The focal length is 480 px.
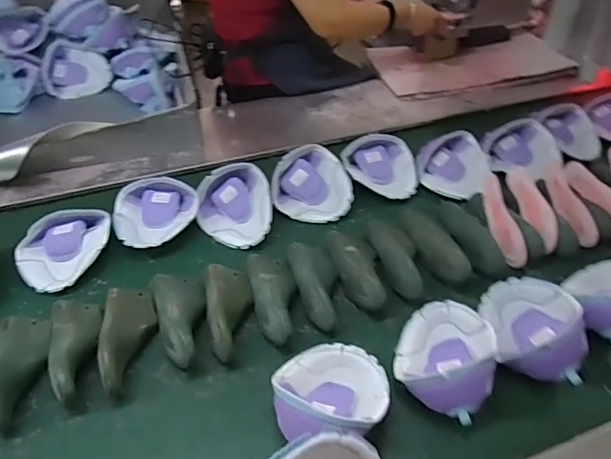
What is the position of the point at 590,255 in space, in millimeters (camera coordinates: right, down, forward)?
(534, 49, 894)

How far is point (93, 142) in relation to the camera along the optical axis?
40.43 inches

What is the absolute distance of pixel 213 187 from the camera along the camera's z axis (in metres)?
0.969

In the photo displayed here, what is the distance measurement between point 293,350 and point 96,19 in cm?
108.9

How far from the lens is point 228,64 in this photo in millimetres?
1282

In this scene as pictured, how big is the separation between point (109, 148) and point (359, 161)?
553mm

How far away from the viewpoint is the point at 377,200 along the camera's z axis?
1.015m

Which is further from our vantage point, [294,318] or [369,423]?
[294,318]

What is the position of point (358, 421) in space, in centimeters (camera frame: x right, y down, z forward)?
(6.8, 24.3, 60.4)

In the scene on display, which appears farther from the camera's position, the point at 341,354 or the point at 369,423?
the point at 341,354

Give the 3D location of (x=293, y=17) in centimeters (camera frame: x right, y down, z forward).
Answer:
(-2.8, -51.3, 115.7)

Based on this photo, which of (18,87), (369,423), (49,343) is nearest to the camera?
(369,423)

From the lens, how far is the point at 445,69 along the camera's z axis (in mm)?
1455

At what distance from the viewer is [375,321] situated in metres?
0.806

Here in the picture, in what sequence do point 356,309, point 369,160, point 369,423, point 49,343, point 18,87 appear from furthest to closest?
point 18,87 → point 369,160 → point 356,309 → point 49,343 → point 369,423

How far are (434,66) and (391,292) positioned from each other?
0.932 meters

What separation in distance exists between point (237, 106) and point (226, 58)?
0.138m

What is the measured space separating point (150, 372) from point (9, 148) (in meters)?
0.554

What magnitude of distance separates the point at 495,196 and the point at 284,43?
64.8cm

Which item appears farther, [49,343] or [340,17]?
[340,17]

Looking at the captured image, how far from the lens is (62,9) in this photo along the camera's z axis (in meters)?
1.339

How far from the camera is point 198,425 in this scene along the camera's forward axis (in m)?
0.662

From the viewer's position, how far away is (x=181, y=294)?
78.5 centimetres
